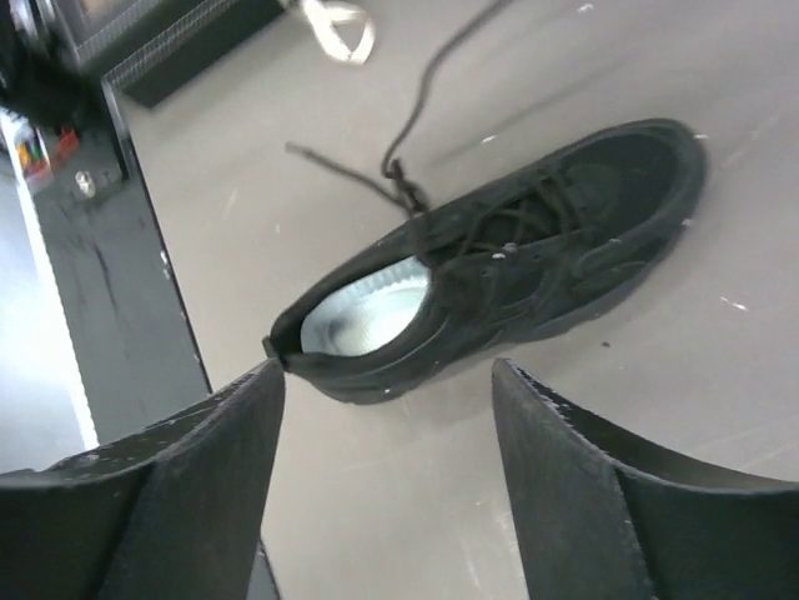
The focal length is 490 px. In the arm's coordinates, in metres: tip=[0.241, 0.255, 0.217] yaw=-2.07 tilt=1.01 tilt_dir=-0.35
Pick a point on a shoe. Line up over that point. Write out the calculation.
Shoe: at (528, 256)
Spot straight below the gripper: (448, 367)
Offset right in the image ≈ 0.047 m
Offset up in the image ≈ 0.058 m
Image right, in the arm's axes = (cos(yaw), sin(yaw)) = (cos(-2.07), sin(-2.07)) = (-0.479, -0.878)
Image up, in the arm's axes = (-sin(yaw), cos(yaw)) = (0.878, -0.479)
Move = offset right × image right + offset up × image up = 0.047 × (-0.479, -0.878) + 0.058 × (0.878, -0.479) = (0.028, -0.069) m
New position = tip + move = (0.241, 0.255) + (0.028, -0.069) = (0.269, 0.186) m
Length of the move = √(0.028² + (-0.069)²) = 0.074 m
Lined up already (within 0.02 m)? 0.074 ≥ 0.02, so no
